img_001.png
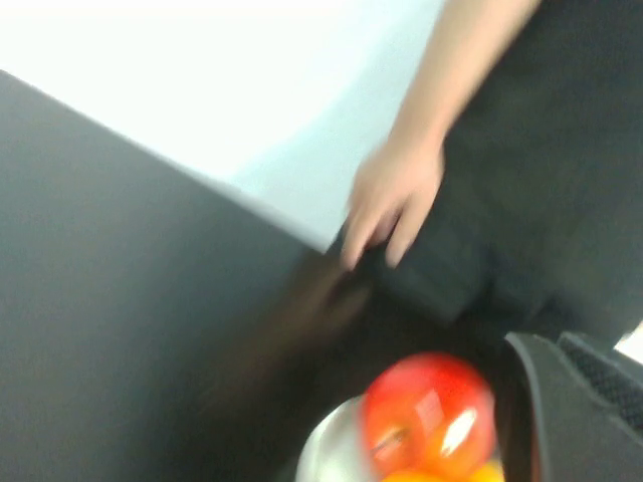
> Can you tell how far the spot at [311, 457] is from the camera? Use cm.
33.7 centimeters
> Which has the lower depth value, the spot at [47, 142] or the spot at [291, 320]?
the spot at [291, 320]
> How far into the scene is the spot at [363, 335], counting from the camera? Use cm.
46.8 centimeters
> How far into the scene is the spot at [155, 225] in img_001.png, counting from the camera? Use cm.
47.4 centimeters
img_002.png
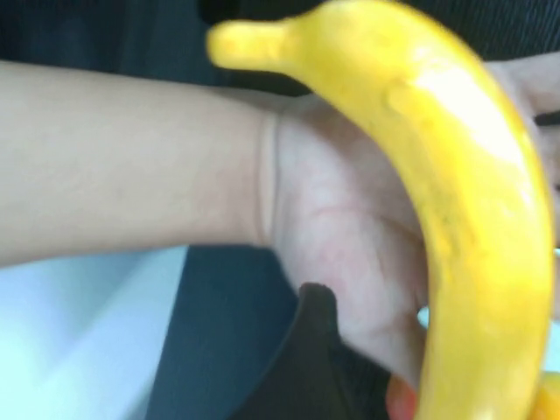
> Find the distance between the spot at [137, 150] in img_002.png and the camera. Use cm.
21.0 centimeters
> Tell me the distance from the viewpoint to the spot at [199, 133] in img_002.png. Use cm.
21.5 centimeters
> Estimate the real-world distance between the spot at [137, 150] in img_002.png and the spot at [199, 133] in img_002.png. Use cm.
2.5 centimeters
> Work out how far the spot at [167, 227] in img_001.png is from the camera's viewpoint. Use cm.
47.8 centimeters
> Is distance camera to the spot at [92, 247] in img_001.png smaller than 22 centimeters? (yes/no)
no
